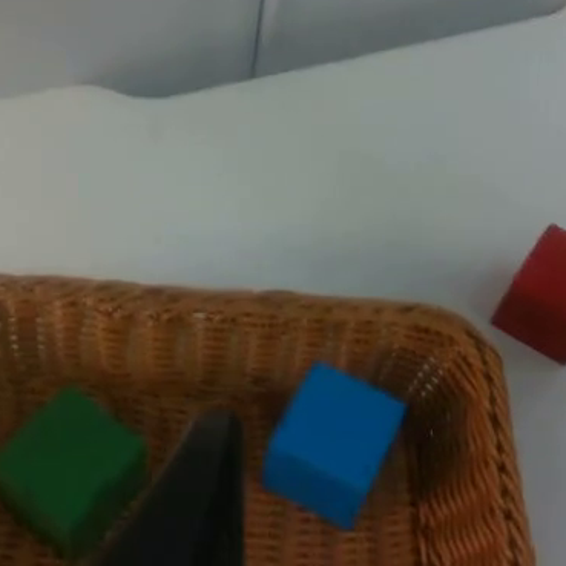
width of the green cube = 62 mm
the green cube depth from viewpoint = 404 mm
